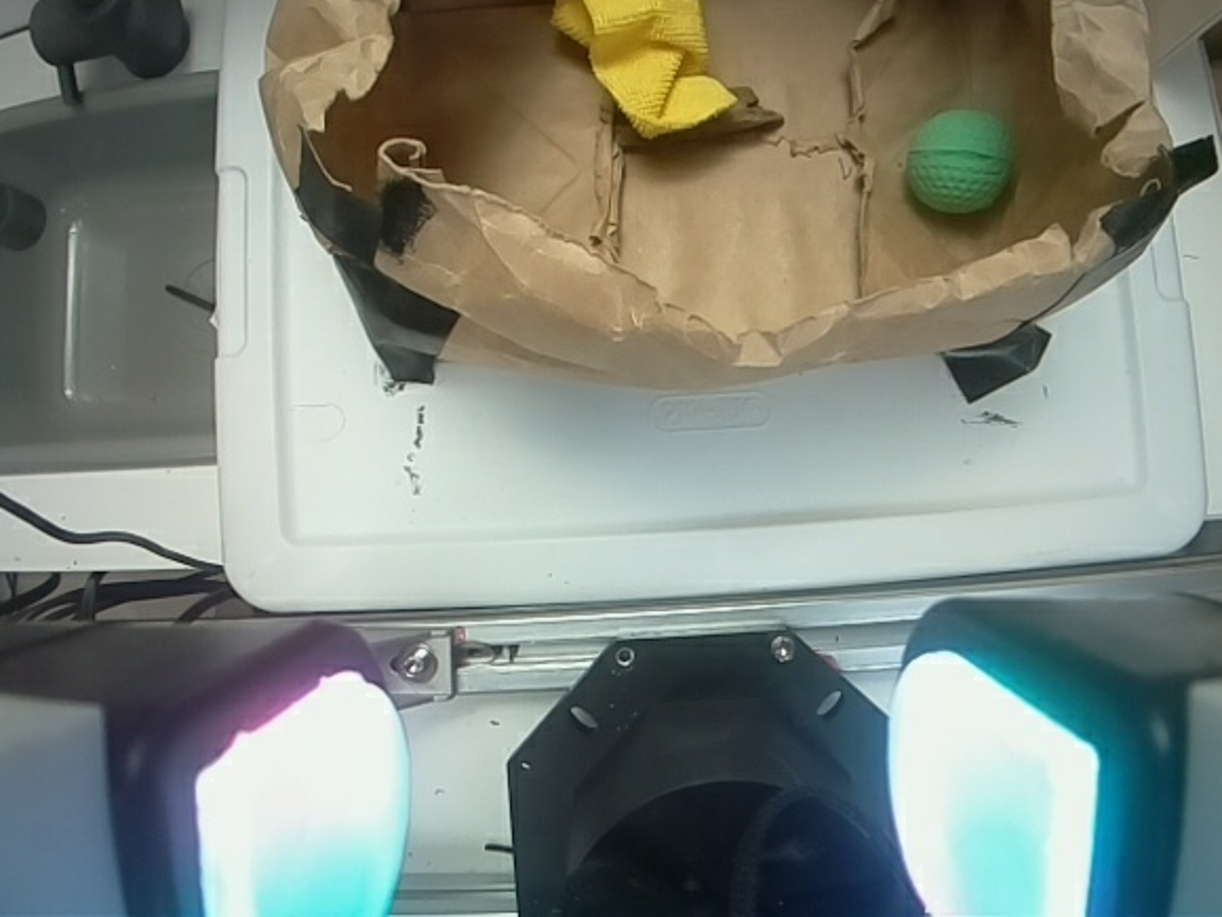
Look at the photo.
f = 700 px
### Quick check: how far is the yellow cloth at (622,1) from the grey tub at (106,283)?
Around 0.267 m.

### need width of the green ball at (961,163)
My estimate is 0.038 m.

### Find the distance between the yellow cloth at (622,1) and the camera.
It's 0.241 m away.

